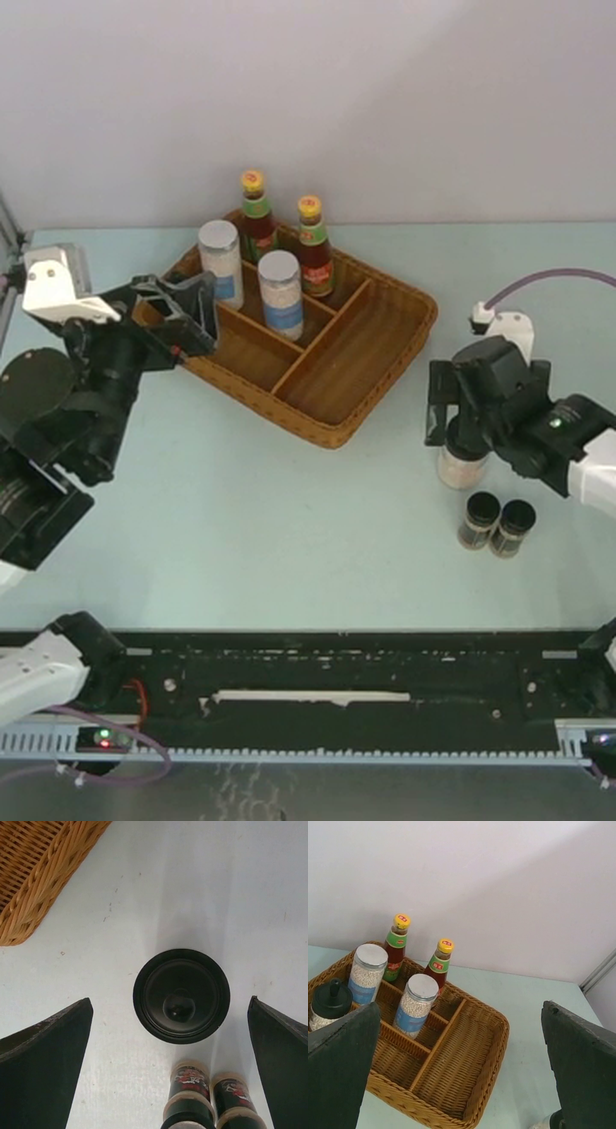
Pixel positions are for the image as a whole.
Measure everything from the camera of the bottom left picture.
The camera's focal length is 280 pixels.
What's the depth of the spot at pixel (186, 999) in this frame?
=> The spot at pixel (186, 999) sits about 13.7 cm away.
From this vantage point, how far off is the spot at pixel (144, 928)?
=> That's 28.3 cm.
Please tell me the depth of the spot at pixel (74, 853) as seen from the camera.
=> Estimated at 26.5 cm.
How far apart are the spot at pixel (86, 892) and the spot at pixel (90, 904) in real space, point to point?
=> I get 1.3 cm.
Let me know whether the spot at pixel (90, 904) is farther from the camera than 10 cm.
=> Yes
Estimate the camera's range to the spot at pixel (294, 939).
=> 26.5 cm from the camera.
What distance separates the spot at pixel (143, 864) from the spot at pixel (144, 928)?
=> The distance is about 6.4 cm.
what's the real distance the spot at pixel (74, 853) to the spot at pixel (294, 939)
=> My estimate is 22.8 cm.
